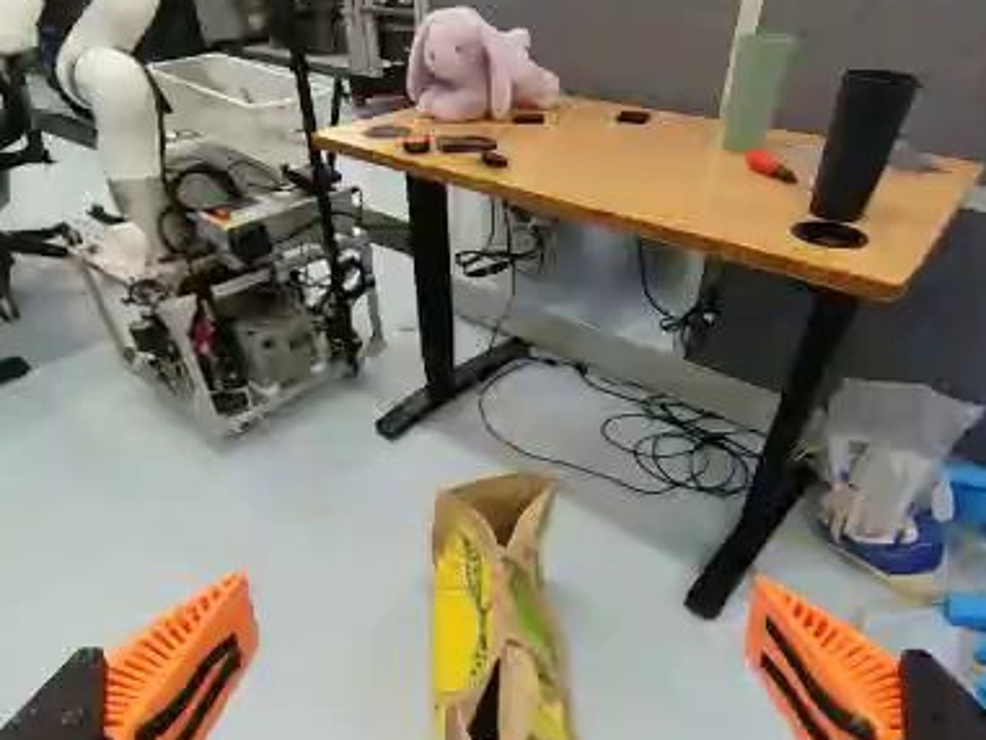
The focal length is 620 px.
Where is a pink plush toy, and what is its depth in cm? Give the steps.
Position in the image: (472, 71)
Edge pixels: (407, 63), (539, 63)
Apparent span = 539 - 407 = 132 px
True span: about 26.2 cm
Distance = focal length * true span / apparent span = 620 * 26.2 / 132 = 123.1 cm
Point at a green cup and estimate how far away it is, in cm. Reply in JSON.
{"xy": [756, 91], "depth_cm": 101.1}
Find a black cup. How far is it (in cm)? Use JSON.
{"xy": [860, 143], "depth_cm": 76.2}
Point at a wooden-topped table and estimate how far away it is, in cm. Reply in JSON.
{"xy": [684, 187], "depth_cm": 93.5}
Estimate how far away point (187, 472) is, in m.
1.489
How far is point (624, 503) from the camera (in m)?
1.418
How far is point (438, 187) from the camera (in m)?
1.325
